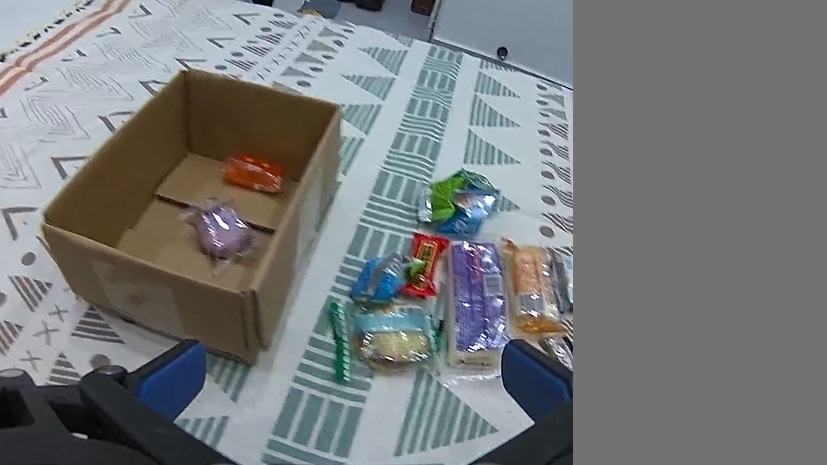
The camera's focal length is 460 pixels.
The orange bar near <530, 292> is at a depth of 32.5 centimetres.
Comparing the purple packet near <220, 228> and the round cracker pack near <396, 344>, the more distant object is the purple packet.
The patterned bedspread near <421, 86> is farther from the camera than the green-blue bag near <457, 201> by 19.3 centimetres.
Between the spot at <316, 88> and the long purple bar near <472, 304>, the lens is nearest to the long purple bar near <472, 304>.
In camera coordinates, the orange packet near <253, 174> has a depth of 38.9 centimetres.
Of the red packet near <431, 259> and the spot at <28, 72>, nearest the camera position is the red packet near <431, 259>.
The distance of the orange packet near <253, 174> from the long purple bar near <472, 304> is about 21.0 centimetres.
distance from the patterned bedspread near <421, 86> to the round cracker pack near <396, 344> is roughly 39.4 centimetres
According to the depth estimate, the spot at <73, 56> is 58.2 centimetres from the camera.
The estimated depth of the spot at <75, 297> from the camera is 33.4 centimetres.
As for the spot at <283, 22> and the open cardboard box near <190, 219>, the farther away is the spot at <283, 22>.
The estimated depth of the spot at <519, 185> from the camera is 43.8 centimetres.
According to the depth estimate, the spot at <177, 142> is 40.5 centimetres from the camera.
